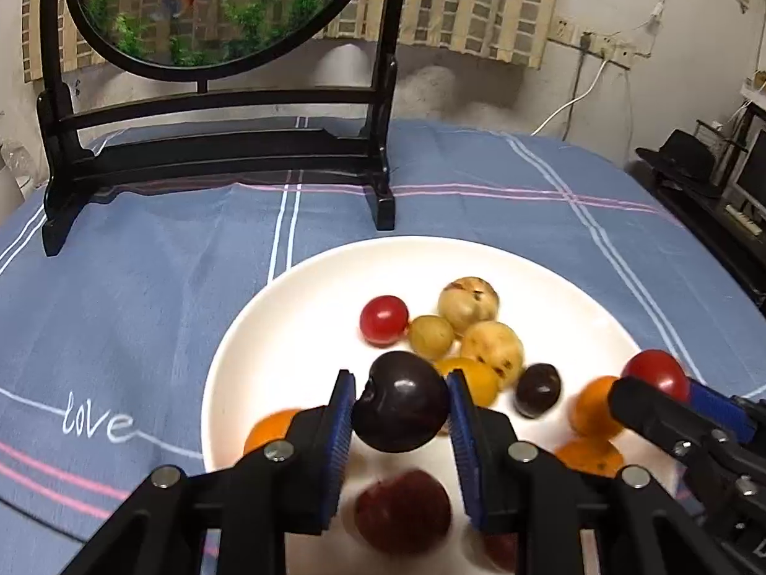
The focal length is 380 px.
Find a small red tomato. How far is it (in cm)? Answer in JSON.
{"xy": [384, 318], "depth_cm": 21.6}
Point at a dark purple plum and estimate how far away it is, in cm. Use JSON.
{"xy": [400, 402], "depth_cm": 10.2}
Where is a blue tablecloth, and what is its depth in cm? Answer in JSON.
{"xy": [90, 286], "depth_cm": 22.5}
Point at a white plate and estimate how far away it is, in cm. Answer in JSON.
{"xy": [251, 348], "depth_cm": 18.8}
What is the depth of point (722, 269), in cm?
37.4
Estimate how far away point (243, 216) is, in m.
0.32
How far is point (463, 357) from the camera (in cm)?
18.6
